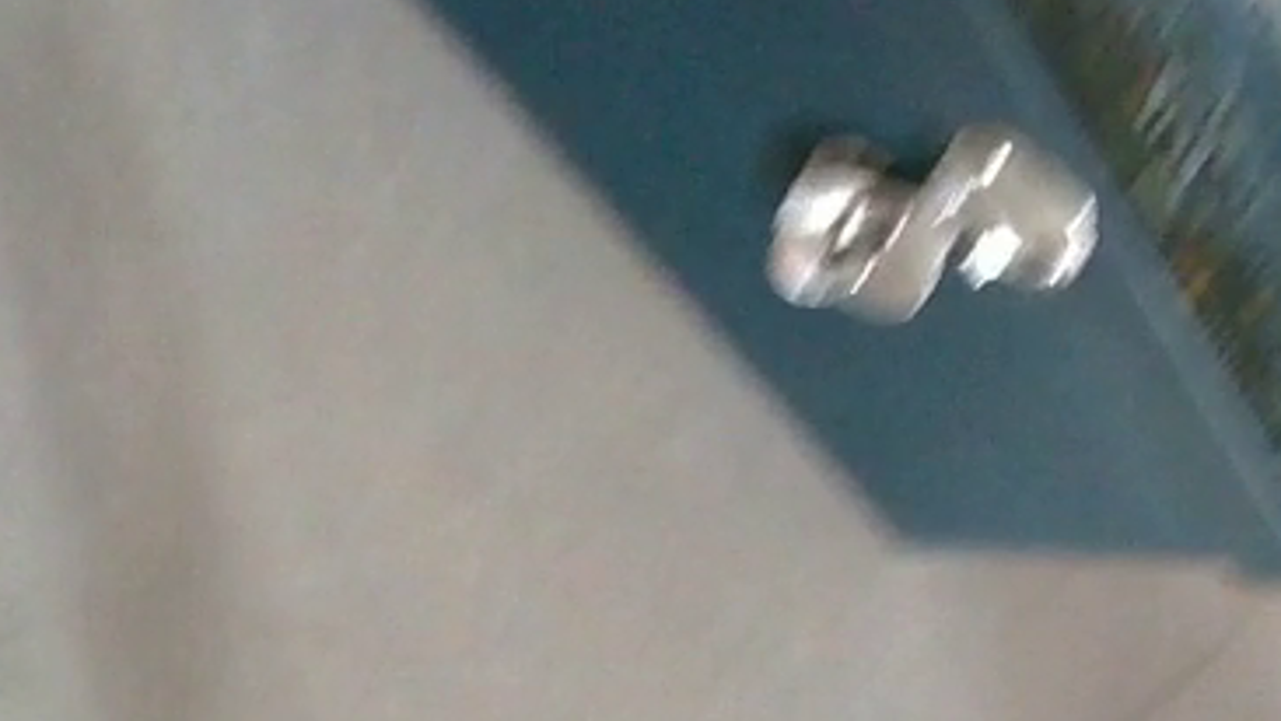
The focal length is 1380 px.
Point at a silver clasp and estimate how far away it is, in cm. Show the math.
Pixel: (929, 225)
Endpoints: (772, 242), (1095, 208)
Size in pixels = √((1095 - 772)² + (242 - 208)²) = 325 px
True size ≈ 3.8 cm
Depth = focal length · true size / size in pixels = 1380 · 3.8 / 325 = 16.1 cm
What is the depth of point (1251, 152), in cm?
16.5
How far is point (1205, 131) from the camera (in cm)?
15.7
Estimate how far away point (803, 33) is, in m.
0.14
